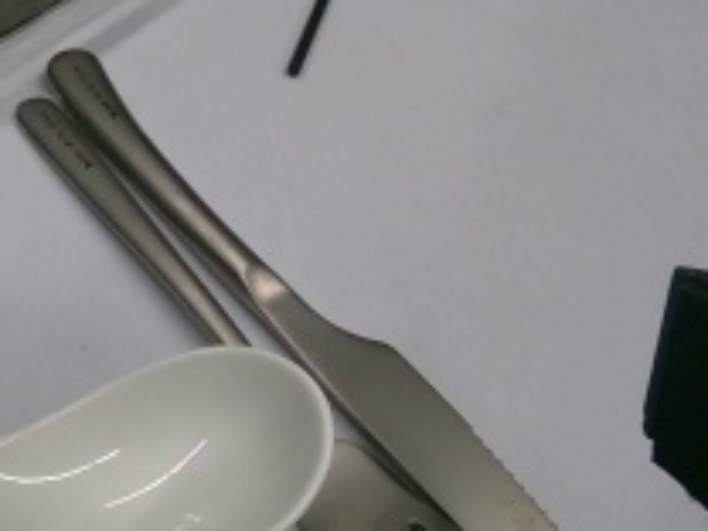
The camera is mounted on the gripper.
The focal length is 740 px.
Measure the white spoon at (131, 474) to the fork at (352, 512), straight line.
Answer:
4.4 centimeters
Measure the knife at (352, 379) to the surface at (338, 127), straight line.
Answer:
9.8 centimeters
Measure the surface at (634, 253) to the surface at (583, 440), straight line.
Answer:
7.1 centimeters
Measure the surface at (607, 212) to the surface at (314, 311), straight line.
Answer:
10.7 centimeters
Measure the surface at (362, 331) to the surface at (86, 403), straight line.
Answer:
7.1 centimeters
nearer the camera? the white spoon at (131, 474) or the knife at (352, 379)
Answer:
the white spoon
